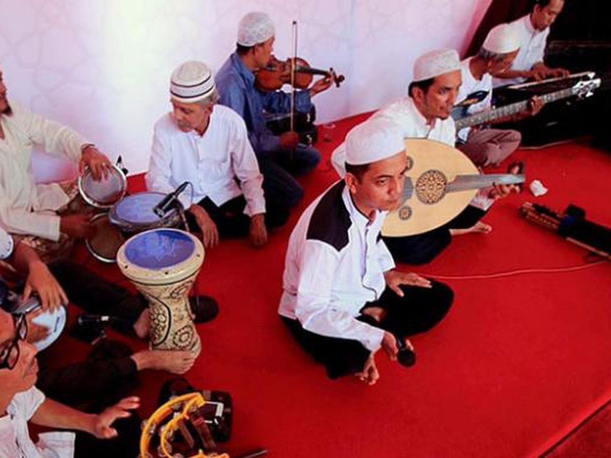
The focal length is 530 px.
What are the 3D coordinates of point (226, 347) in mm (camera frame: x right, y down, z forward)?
(-364, 547, 2430)

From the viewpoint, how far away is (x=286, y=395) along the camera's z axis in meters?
2.21

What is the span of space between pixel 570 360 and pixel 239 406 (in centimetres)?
151

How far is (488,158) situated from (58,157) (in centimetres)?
295

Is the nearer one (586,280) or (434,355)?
(434,355)

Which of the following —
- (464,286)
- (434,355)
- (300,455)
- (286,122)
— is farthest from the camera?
(286,122)

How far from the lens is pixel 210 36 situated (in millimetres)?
3721

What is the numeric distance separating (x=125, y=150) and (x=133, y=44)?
2.42 ft

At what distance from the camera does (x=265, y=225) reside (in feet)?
10.3

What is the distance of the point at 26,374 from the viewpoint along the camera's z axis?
4.17 ft

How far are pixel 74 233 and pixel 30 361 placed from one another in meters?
1.40

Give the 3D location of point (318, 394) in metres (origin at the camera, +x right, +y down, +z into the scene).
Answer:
(0.06, 0.70, 2.22)

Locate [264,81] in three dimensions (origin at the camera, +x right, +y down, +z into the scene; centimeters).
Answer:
(-27, -97, 348)

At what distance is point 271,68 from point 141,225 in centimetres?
160

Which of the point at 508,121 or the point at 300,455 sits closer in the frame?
the point at 300,455

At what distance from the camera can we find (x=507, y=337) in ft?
8.29

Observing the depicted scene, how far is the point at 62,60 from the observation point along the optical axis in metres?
3.25

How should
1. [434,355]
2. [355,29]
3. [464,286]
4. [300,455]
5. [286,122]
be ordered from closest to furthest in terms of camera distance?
[300,455] < [434,355] < [464,286] < [286,122] < [355,29]

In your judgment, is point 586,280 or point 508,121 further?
point 508,121

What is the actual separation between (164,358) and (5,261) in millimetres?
756

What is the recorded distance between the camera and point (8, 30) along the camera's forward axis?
300 centimetres

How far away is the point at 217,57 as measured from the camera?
12.5 feet

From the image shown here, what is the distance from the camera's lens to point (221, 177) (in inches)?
121
